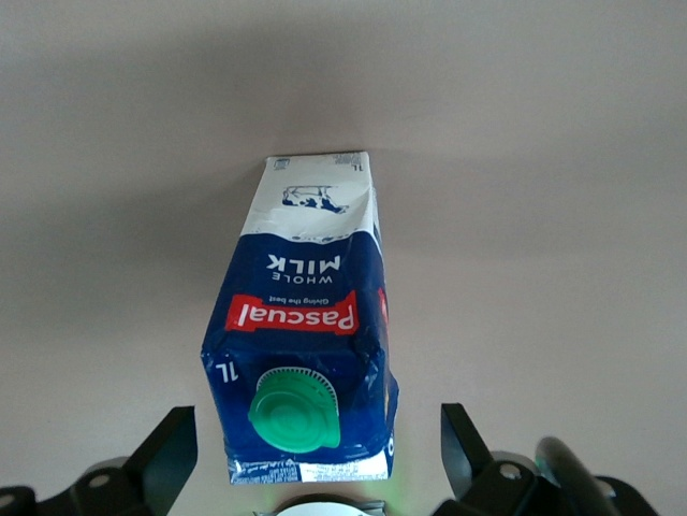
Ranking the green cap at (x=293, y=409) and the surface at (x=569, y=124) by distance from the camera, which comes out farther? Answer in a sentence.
The surface at (x=569, y=124) is farther.
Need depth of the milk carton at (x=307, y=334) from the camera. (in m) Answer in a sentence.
It's about 0.162 m away.
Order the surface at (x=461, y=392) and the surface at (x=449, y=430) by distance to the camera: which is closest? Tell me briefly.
The surface at (x=449, y=430), I think.
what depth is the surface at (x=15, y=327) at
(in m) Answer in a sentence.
The surface at (x=15, y=327) sits about 0.389 m away.
